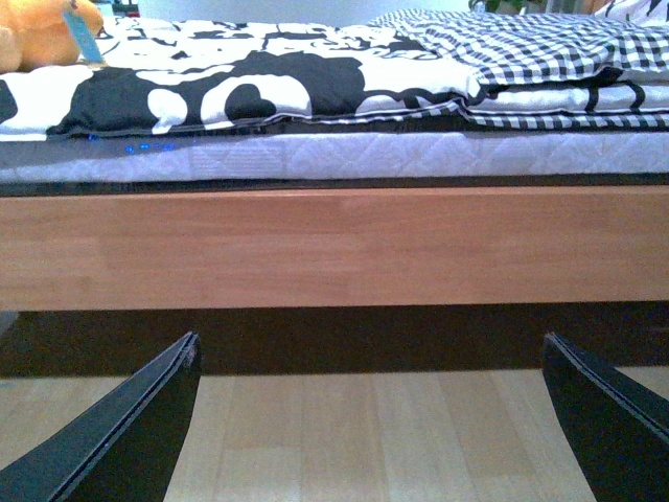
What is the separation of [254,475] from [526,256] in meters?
0.501

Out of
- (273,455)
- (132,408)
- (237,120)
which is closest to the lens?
(132,408)

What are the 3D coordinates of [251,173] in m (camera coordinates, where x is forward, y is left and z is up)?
(0.492, 0.098, 0.097)

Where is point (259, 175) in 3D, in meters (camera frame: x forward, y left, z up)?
(0.495, 0.089, 0.095)

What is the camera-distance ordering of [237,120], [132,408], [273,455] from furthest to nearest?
[273,455] > [237,120] > [132,408]

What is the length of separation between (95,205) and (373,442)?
1.744ft

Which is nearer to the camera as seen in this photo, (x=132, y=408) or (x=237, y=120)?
(x=132, y=408)

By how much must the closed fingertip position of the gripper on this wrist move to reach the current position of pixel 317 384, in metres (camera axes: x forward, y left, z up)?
(0.664, 0.039, -0.214)

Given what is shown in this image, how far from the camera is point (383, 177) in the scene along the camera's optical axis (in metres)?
0.511

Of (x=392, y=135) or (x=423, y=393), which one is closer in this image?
(x=392, y=135)

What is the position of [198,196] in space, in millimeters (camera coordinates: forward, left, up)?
(478, 157, 68)

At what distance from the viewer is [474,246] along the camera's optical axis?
518mm

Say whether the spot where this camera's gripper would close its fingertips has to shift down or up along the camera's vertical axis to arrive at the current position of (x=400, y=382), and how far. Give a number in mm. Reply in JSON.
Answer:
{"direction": "down", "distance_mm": 212}

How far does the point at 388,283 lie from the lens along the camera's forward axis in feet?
1.777

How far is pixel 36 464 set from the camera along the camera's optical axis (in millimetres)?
61

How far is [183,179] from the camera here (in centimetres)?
49.1

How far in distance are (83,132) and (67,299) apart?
217mm

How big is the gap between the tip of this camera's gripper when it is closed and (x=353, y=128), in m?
0.419

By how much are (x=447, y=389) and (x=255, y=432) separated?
1.144 ft

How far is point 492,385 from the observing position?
76.4 centimetres

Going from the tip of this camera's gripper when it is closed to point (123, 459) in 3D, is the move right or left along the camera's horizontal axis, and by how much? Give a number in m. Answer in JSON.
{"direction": "left", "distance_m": 0.044}

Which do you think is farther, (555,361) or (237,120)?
(237,120)

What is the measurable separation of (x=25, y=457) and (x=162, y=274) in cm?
48.7

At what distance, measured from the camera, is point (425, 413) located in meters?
0.718

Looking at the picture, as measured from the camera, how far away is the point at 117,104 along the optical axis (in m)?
0.448

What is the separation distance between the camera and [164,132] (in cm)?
45.6

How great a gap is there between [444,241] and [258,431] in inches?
17.34
